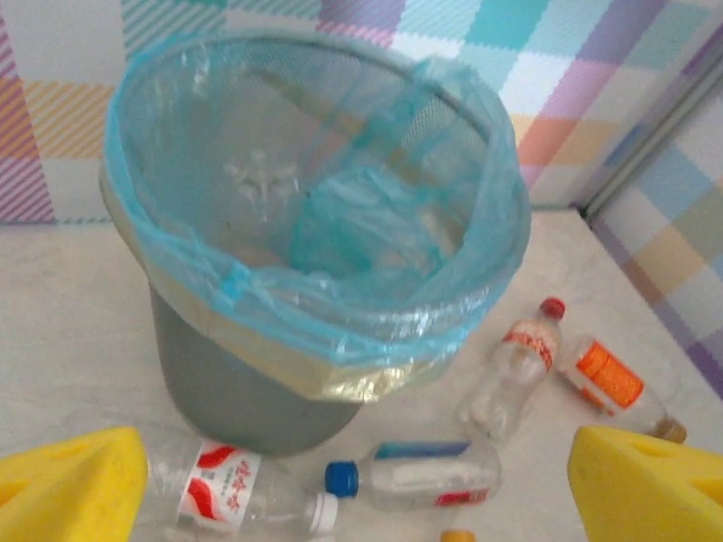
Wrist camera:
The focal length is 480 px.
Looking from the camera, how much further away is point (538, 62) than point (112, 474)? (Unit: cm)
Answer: 51.6
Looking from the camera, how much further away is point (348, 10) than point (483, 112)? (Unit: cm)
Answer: 11.2
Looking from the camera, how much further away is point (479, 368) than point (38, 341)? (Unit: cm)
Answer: 13.8
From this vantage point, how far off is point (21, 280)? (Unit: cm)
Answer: 47.3
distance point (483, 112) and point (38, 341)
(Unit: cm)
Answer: 44.5
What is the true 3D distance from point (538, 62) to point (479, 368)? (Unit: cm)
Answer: 38.7
